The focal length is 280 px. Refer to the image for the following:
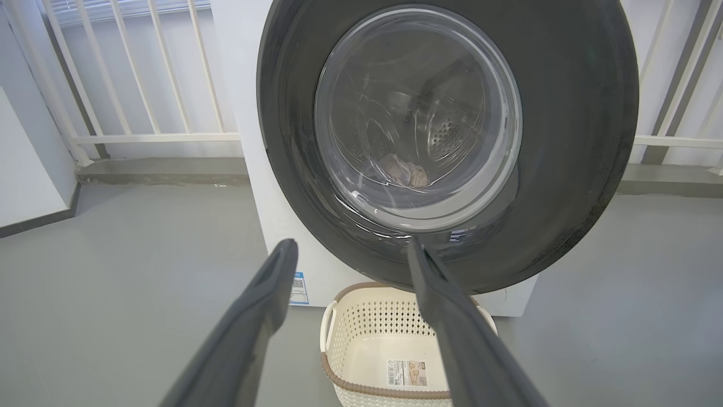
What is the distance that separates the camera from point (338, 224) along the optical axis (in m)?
0.479

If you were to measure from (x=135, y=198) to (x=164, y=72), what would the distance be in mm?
572

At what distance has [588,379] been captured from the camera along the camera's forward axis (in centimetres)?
49.0

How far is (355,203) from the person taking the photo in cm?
48.5

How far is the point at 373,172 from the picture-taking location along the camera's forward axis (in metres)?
0.497

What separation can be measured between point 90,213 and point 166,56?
73.4 centimetres

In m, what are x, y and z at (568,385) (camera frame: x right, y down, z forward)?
(0.383, 0.347, 0.482)

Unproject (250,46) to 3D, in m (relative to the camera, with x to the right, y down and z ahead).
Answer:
(-0.157, -0.217, 0.393)

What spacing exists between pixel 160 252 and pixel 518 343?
1.035 m

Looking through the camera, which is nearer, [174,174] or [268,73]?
[268,73]

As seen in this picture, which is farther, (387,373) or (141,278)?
(141,278)

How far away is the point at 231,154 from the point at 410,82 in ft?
3.762

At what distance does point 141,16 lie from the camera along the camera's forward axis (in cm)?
99.5

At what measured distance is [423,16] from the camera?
1.207 feet

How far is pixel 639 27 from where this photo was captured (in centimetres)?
99.3

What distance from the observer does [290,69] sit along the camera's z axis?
385 mm

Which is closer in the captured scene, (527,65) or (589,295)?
(527,65)
